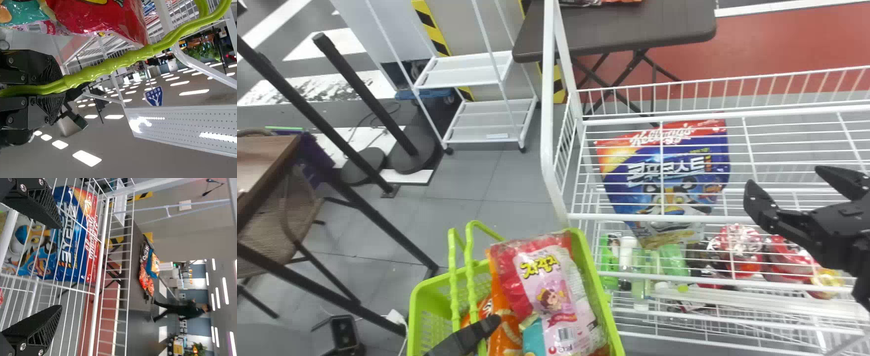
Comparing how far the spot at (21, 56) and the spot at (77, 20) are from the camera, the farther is the spot at (77, 20).
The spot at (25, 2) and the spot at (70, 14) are 6.2 cm apart.
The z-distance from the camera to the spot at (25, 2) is 23.0 cm.
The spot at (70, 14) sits 22.2 cm from the camera.
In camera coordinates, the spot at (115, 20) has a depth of 22.7 cm.
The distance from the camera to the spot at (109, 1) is 22.7 cm.
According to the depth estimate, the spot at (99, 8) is 22.2 cm from the camera.
